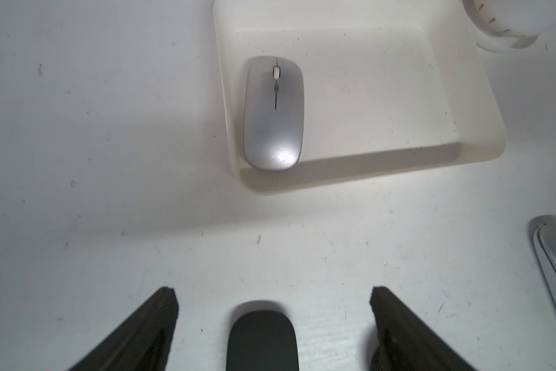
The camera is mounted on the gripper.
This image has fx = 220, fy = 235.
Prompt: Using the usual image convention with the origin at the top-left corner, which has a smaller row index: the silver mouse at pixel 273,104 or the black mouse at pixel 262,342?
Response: The silver mouse

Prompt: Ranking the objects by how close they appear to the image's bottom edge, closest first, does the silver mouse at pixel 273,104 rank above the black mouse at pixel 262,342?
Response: No

